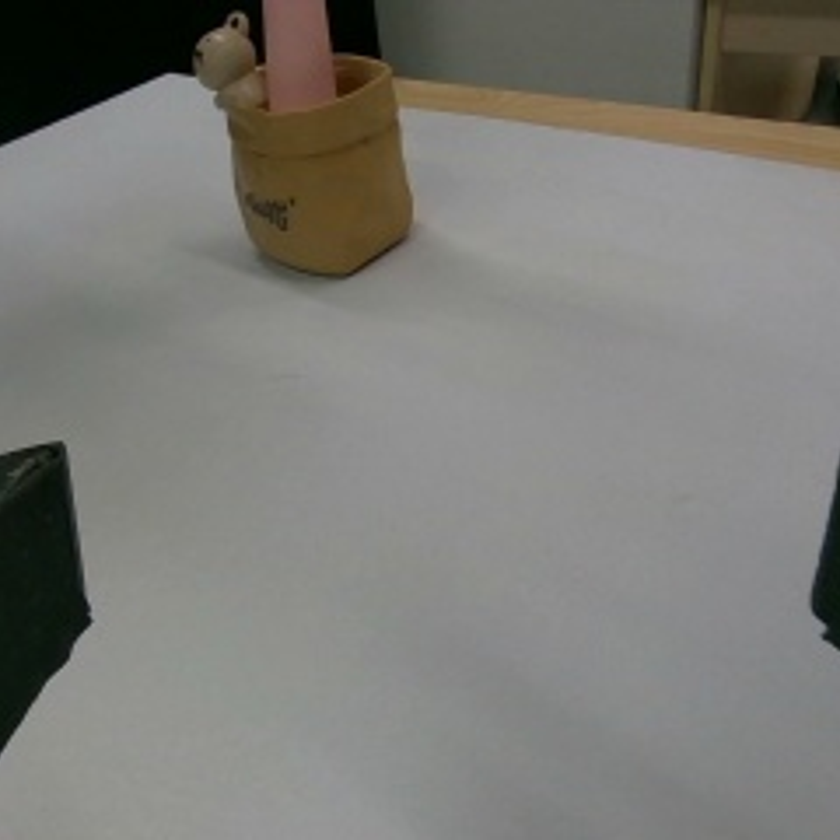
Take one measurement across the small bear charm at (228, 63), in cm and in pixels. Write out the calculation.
True size ≈ 2.4 cm
Endpoints: (198, 71), (253, 58)
Size in pixels = √((253 - 198)² + (71 - 58)²) = 57 px
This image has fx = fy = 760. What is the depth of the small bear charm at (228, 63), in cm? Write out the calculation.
Depth = focal length · true size / size in pixels = 760 · 2.4 / 57 = 32.0 cm
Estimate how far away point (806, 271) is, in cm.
29.1
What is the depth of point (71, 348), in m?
0.34
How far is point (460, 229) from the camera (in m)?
0.37
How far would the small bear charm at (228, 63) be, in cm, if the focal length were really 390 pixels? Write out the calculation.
Depth = focal length · true size / size in pixels = 390 · 2.4 / 57 = 16.4 cm
